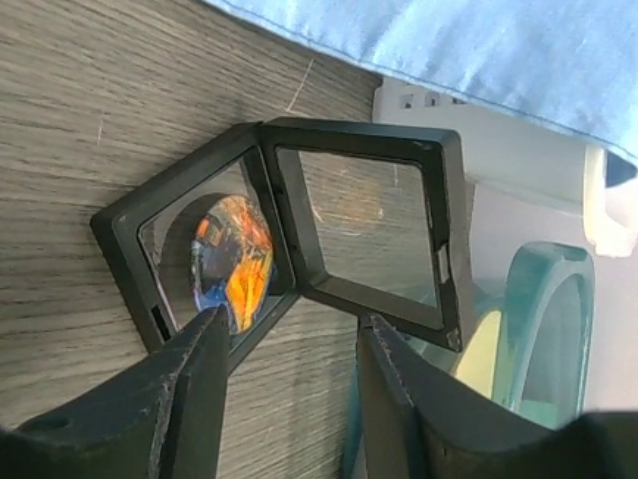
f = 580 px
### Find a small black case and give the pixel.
x=353, y=138

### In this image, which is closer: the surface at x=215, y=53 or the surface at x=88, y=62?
surface at x=88, y=62

